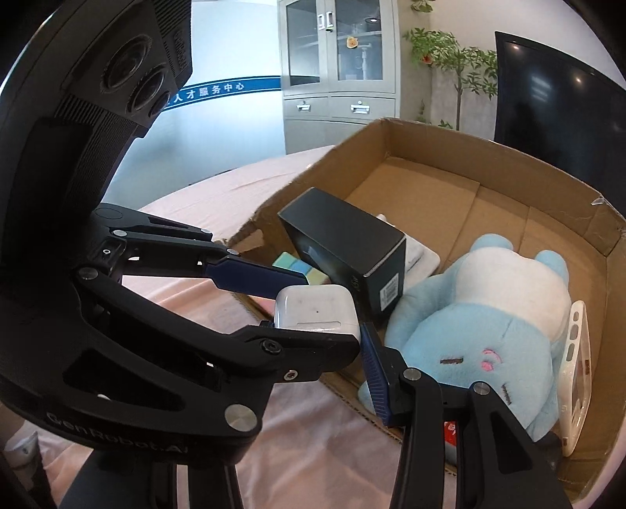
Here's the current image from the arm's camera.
Next, the distance between the spot at pixel <413, 298> and the spot at pixel <155, 192>. Report lengths in cm. Number only.
Answer:
152.6
How much farther from the viewer is the spot at pixel <317, 116> than the spot at pixel <326, 58> in cm? Number only.
Answer:
23.7
Find the depth of the spot at pixel <417, 311>. Report lengths in cm. Number only.
Answer:
17.1
